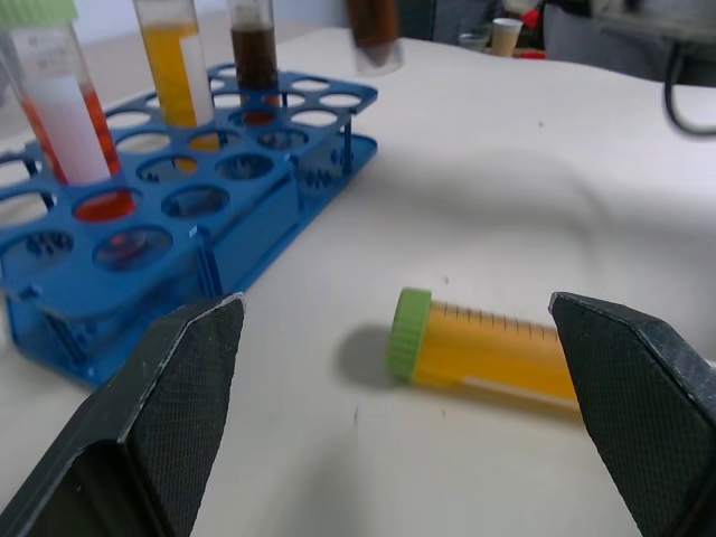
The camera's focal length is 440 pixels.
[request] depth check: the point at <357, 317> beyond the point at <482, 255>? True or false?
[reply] False.
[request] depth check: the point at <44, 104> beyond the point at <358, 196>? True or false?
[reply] False.
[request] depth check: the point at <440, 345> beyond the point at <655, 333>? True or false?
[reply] True.
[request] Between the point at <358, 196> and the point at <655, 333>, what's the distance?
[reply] 220 millimeters.
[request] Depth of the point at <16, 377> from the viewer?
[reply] 168 millimeters.
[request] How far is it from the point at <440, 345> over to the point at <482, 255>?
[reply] 90 millimeters.
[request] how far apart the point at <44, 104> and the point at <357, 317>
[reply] 151 millimeters.
